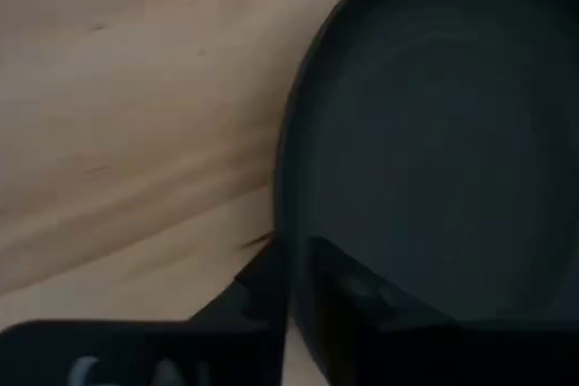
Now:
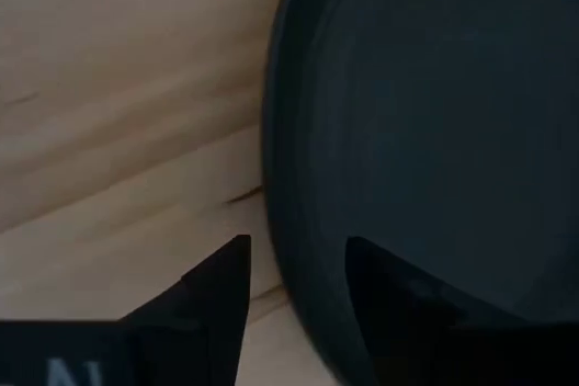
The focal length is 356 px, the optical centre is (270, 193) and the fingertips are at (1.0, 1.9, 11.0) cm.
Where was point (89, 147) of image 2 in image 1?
[140, 204]
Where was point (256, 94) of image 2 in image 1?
[267, 162]
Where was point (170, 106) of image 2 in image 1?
[199, 174]
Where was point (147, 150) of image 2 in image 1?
[182, 206]
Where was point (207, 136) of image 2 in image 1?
[227, 196]
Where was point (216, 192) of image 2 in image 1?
[233, 238]
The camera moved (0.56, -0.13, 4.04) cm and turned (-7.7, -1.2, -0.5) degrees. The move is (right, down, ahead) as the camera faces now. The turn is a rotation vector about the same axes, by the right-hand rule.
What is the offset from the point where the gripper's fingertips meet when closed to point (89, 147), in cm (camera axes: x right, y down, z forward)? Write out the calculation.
Same point in image 1: (140, 204)
Lens distortion: small
With the camera's turn undone = (140, 204) rotated by (7.7, 1.2, 0.5) degrees = (148, 155)
Parallax in x = 148 - 89 = 59 px
Pixels from centre = 148 - 270 = -122 px
Depth = (focal length * move right - pixels from centre * move ahead) / parallax = (356 * 0.56 - (-122) * 4.04) / 59 = (199.36 - (-492.88)) / 59 = 692.24 / 59 = 11.7 cm
Right of the camera = (x - centre x) * depth / focal length = (89 - 270) * 11.7 / 356 = -5.9 cm
Down from the camera = (y - centre y) * depth / focal length = (147 - 193) * 11.7 / 356 = -1.5 cm
Offset = (right, down, depth) - fingertips = (-5.9, -1.5, 11.7) - (1.0, 1.9, 11.0) = (-6.9, -3.4, 0.7) cm
Between the fingers? no
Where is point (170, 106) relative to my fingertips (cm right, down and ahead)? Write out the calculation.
Same point in image 1: (199, 174)
Lens distortion: small
With the camera's turn undone = (199, 174) rotated by (7.7, 1.2, 0.5) degrees = (206, 125)
Parallax in x = 206 - 170 = 36 px
Pixels from centre = 206 - 270 = -64 px
Depth = (focal length * move right - pixels from centre * move ahead) / parallax = (356 * 0.56 - (-64) * 4.04) / 36 = (199.36 - (-258.56)) / 36 = 457.92 / 36 = 12.7 cm
Right of the camera = (x - centre x) * depth / focal length = (170 - 270) * 12.7 / 356 = -3.6 cm
Down from the camera = (y - centre y) * depth / focal length = (106 - 193) * 12.7 / 356 = -3.1 cm
Offset = (right, down, depth) - fingertips = (-3.6, -3.1, 12.7) - (1.0, 1.9, 11.0) = (-4.6, -5.0, 1.7) cm
Between the fingers? no
